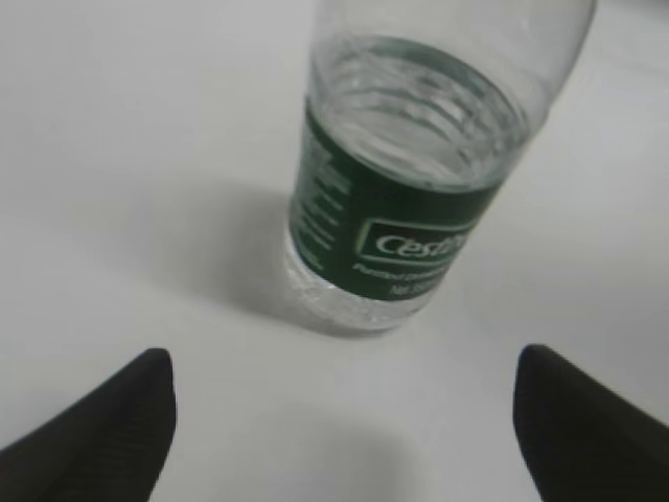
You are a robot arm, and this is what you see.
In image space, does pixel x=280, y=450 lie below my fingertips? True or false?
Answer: True.
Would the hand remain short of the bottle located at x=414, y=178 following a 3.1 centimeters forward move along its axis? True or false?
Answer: false
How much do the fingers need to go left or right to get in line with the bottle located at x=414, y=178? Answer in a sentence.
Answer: The TCP must translate sideways to align with the bottle located at x=414, y=178, by 1.5 centimeters to the right.
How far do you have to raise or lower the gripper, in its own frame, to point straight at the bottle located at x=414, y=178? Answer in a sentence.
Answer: The up/down move of the end effector in its own frame that lines it up with the bottle located at x=414, y=178 is 4.6 centimeters up.
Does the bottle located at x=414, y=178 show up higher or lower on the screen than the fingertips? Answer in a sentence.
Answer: The bottle located at x=414, y=178 is higher in the picture.
